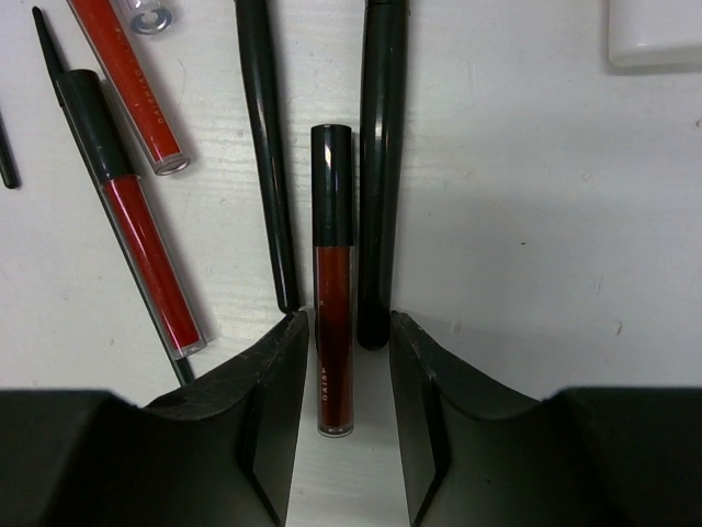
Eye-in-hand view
Can you see a dark red gloss tube? Answer: yep
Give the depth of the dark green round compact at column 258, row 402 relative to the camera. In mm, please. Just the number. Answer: no dark green round compact in view
